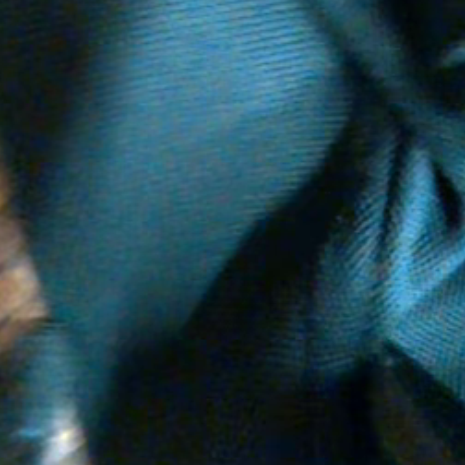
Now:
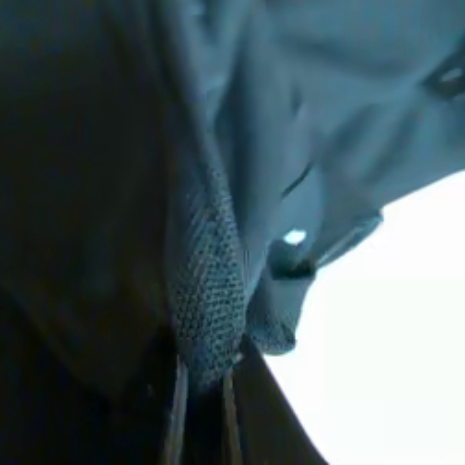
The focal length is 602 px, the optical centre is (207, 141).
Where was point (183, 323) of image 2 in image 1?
on the gripper
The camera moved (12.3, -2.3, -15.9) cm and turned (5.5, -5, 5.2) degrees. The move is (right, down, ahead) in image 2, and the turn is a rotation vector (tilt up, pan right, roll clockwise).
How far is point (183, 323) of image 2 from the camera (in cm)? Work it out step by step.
Same point in image 1: it moves with the camera, so can't triangulate
Estimated depth: about 8.3 cm
